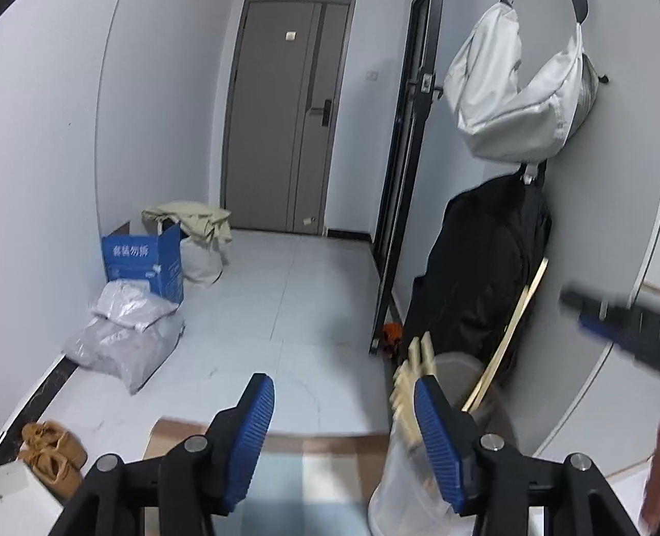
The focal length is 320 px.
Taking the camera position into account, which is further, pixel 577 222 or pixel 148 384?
pixel 148 384

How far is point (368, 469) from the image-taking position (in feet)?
0.94

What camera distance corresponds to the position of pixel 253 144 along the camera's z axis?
85.20 inches

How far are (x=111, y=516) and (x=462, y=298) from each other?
0.49m

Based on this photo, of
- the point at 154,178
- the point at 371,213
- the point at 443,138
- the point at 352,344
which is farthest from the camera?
the point at 371,213

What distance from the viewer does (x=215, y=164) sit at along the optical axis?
7.051 feet

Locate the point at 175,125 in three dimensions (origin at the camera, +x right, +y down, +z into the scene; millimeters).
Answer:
(-854, -815, 1481)

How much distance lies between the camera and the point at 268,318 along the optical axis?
128.6cm

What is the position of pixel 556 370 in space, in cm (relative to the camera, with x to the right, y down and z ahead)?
(33.9, 14.4, 36.4)

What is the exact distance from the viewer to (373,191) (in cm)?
229.4

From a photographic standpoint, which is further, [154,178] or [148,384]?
[154,178]

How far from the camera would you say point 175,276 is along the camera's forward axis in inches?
47.84

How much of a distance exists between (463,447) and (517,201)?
17.99 inches

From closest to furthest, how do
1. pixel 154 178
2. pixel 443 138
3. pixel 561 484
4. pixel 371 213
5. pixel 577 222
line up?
1. pixel 561 484
2. pixel 577 222
3. pixel 443 138
4. pixel 154 178
5. pixel 371 213

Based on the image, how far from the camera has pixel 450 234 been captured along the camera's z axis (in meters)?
0.52

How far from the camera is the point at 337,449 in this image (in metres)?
0.31

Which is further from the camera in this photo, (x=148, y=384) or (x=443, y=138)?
(x=443, y=138)

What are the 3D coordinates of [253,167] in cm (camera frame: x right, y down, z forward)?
(-56.4, -75.9, 223.0)

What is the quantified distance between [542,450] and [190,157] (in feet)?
6.97

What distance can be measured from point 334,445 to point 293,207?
7.099 feet

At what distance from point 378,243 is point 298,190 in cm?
70.9

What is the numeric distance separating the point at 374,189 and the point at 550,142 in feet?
6.70

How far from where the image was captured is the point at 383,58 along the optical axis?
189.4cm
